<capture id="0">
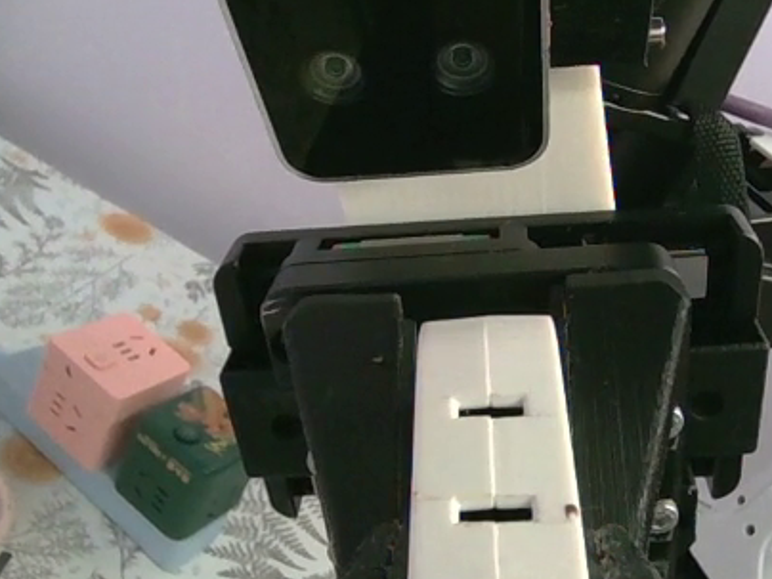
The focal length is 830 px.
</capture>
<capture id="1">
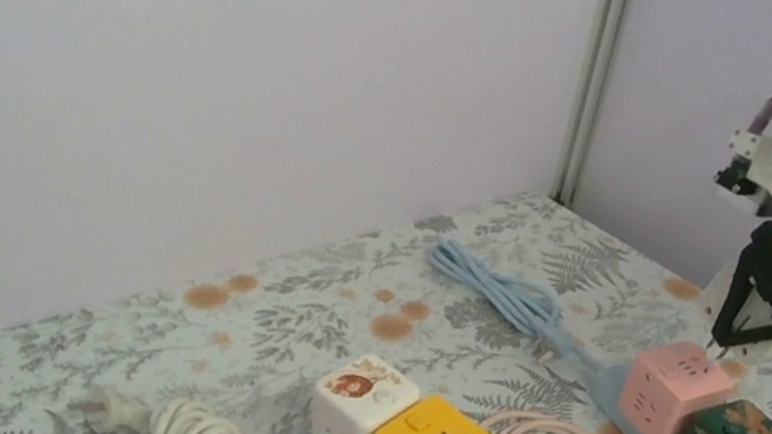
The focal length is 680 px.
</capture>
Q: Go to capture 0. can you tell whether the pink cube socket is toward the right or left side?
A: Left.
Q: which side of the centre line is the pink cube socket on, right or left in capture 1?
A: Right.
